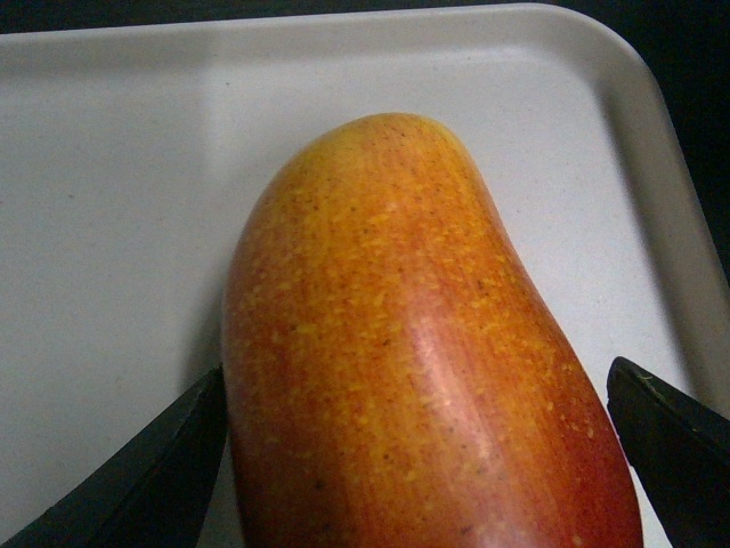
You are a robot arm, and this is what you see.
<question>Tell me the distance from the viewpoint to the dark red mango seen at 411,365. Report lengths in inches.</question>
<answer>2.4in</answer>
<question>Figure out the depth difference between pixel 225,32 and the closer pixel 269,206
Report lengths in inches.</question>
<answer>1.8in</answer>
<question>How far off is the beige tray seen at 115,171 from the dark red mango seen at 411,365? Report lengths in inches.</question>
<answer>4.1in</answer>
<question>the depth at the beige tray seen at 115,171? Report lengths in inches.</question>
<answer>4.8in</answer>
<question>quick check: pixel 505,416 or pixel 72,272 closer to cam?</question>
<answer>Pixel 505,416</answer>
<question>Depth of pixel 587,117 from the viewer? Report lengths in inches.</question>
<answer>5.3in</answer>
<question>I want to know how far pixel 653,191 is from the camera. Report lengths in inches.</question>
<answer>5.0in</answer>
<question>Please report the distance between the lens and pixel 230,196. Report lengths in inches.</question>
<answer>4.8in</answer>
